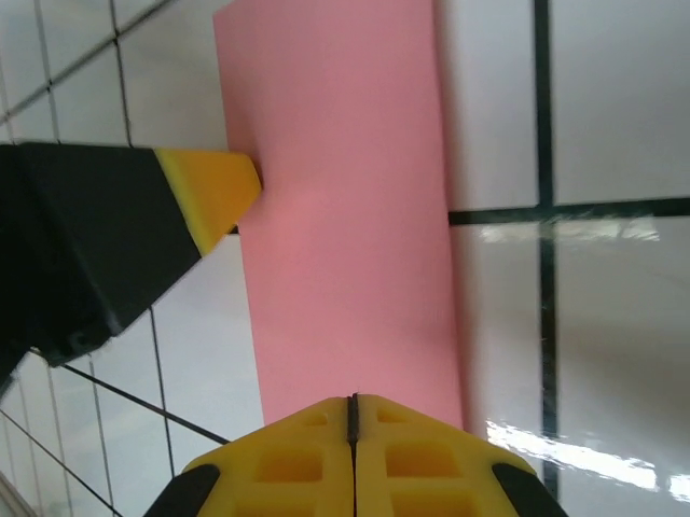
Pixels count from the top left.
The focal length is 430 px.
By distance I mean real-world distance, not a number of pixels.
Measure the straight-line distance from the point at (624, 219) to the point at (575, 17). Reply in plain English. Roughly 45 millimetres in a straight line.
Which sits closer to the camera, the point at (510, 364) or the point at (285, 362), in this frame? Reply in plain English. The point at (510, 364) is the nearer one.
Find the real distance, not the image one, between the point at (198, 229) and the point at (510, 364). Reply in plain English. Approximately 97 millimetres.
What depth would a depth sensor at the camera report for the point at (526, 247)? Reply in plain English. About 104 millimetres from the camera.
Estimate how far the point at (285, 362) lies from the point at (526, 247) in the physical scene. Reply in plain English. Roughly 101 millimetres in a straight line.
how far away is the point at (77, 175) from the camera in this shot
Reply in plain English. Estimated at 114 millimetres.
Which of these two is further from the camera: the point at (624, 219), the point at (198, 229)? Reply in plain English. the point at (198, 229)
